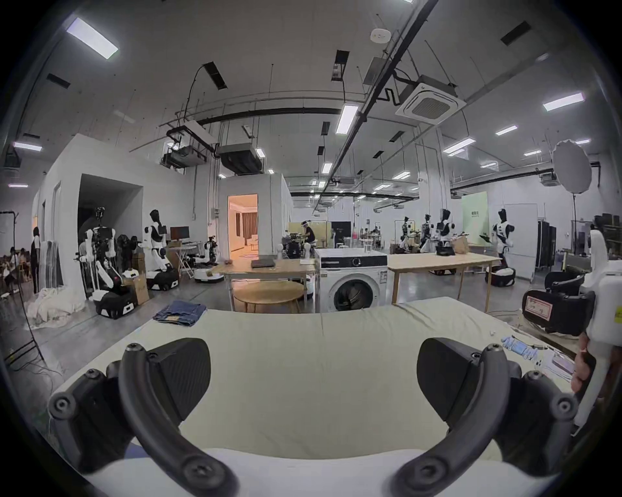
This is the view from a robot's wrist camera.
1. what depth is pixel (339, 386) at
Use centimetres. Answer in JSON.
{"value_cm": 47.1}
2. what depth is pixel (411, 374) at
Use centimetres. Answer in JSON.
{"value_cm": 47.2}
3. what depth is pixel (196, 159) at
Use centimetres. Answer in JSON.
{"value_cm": 431.3}
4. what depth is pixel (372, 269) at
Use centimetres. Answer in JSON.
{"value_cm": 145.7}
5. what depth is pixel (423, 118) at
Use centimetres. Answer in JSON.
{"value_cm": 250.6}
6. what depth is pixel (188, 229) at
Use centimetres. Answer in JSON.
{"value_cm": 467.5}
